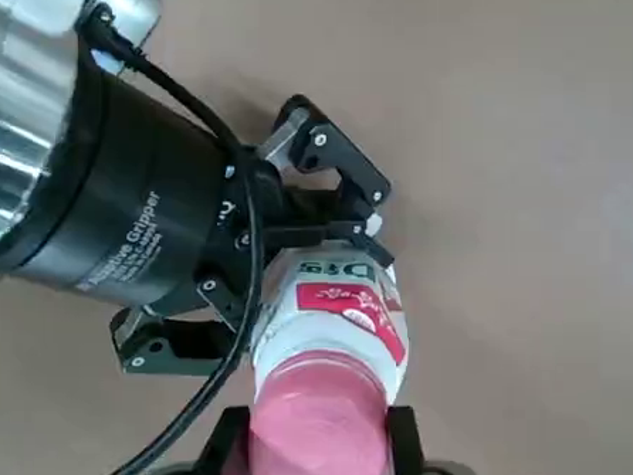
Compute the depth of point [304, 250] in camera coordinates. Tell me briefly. Estimated at 246 millimeters.
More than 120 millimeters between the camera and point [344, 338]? yes
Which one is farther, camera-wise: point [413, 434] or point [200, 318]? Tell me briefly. Point [200, 318] is the farther one.
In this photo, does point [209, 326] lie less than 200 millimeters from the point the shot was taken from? no
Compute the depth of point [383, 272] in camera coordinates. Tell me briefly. 247 millimeters or so.
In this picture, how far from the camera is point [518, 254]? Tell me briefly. Maybe 335 millimeters.
